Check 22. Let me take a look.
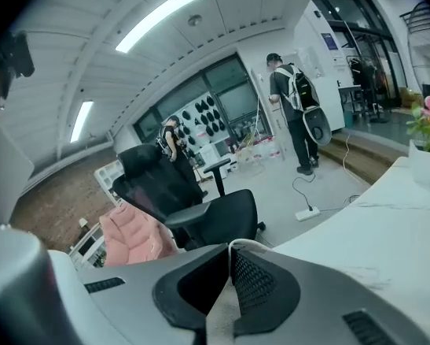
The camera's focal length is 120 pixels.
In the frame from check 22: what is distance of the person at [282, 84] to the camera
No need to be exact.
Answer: 1.14 m from the camera.
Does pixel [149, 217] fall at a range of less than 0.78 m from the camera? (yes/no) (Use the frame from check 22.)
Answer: no
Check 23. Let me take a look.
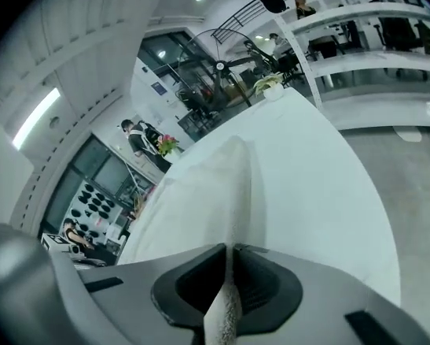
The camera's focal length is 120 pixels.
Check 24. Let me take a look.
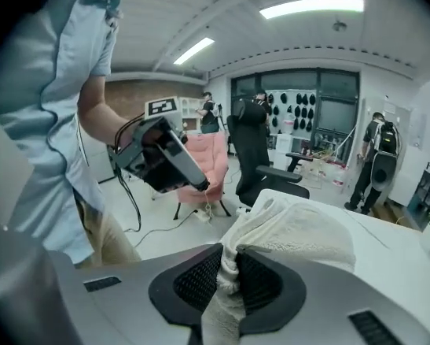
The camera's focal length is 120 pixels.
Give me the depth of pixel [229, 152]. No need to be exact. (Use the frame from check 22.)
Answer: I'd estimate 3.01 m.
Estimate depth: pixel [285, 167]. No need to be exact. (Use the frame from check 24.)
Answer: Estimated at 2.46 m.
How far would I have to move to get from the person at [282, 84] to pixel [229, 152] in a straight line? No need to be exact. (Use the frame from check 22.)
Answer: Around 2.00 m, point to point.
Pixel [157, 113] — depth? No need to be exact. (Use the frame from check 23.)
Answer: 2.88 m or so.
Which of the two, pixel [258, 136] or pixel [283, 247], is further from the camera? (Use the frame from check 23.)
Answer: Pixel [258, 136] is more distant.
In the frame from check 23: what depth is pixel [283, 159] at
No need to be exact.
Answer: Around 0.14 m.
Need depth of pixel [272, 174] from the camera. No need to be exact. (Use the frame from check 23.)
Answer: The depth is 0.14 m.
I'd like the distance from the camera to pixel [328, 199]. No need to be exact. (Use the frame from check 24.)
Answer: 1.36 m, roughly.
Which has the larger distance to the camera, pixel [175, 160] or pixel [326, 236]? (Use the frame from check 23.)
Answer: pixel [175, 160]
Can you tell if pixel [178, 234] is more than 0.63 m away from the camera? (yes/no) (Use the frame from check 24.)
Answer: yes
